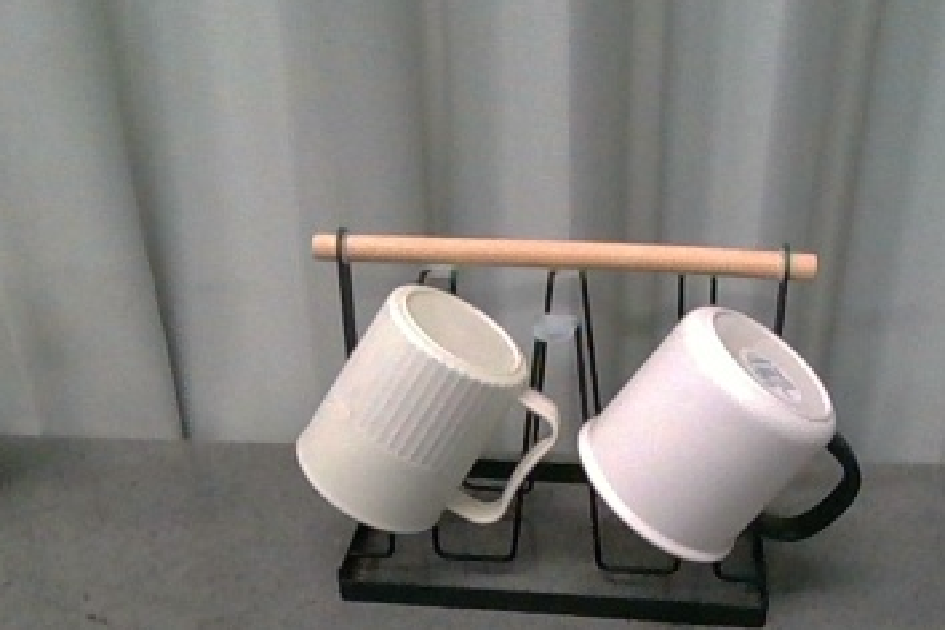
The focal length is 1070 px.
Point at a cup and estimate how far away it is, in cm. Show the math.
Position in the image: (417, 401)
Edges: (371, 524), (499, 327)
Apparent span = sqrt((499 - 371)^2 + (524 - 327)^2) = 235 px
Physical span: about 11.5 cm
Depth = focal length * physical span / apparent span = 1070 * 11.5 / 235 = 52.4 cm
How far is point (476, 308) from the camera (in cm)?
59.2
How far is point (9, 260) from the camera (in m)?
0.65
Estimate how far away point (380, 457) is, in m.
0.50
